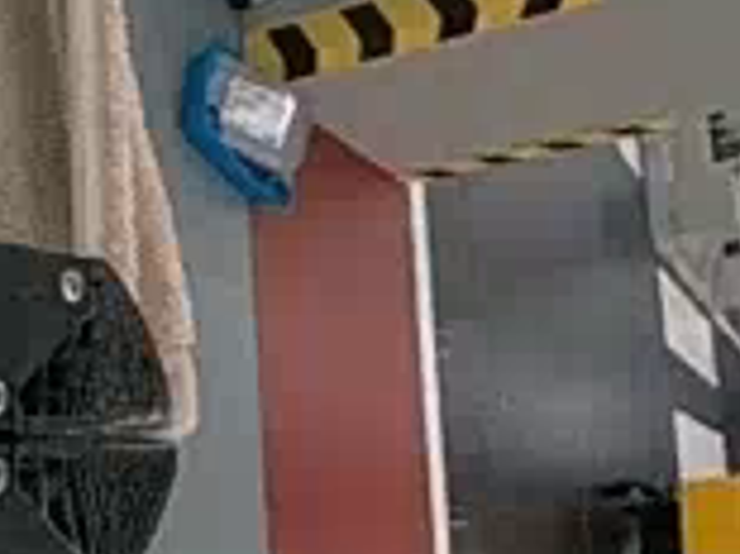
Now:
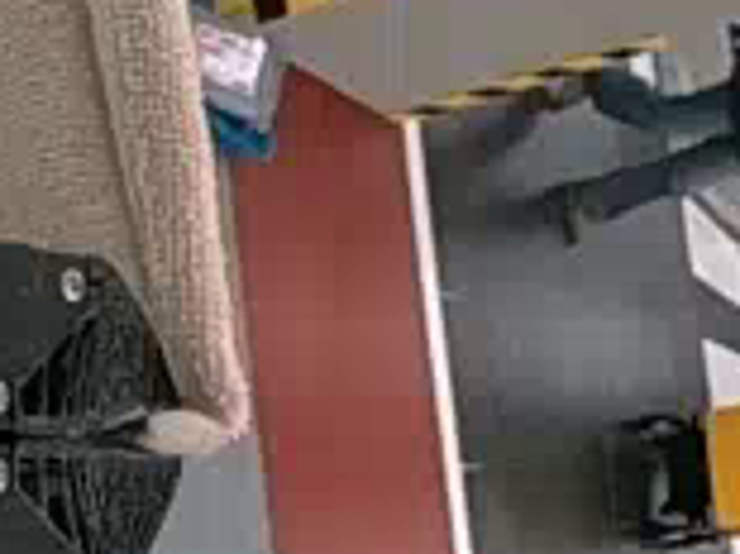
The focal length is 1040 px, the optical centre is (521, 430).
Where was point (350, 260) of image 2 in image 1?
[356, 314]
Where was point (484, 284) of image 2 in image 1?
[476, 344]
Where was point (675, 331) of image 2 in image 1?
[648, 401]
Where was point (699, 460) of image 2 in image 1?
[672, 530]
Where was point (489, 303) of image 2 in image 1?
[479, 363]
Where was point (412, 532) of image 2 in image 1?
out of view
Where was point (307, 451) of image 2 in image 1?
[307, 500]
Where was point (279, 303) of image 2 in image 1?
[288, 352]
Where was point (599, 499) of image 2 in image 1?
out of view
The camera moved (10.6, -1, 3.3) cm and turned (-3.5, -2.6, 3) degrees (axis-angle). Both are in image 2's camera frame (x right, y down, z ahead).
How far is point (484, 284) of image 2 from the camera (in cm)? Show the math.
Same point in image 1: (476, 344)
Lens distortion: small
With the camera's turn undone = (476, 344) rotated by (3.5, 2.6, -3) degrees = (517, 281)
Disparity in x = 517 - 484 = 33 px
Pixels from centre = 517 - 521 = -4 px
Depth = (focal length * move right - pixels from centre * move ahead) / disparity = (1040 * 10.6 - (-4) * 3.3) / 33 = (11024 - (-13.2)) / 33 = 11037.2 / 33 = 334.5 cm
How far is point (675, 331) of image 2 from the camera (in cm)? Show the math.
Same point in image 1: (648, 401)
Lens distortion: small
With the camera's turn undone = (648, 401) rotated by (3.5, 2.6, -3) degrees = (693, 329)
Disparity in x = 693 - 675 = 18 px
Pixels from centre = 693 - 521 = 172 px
Depth = (focal length * move right - pixels from centre * move ahead) / disparity = (1040 * 10.6 - 172 * 3.3) / 18 = (11024 - 567.6) / 18 = 10456.4 / 18 = 580.9 cm
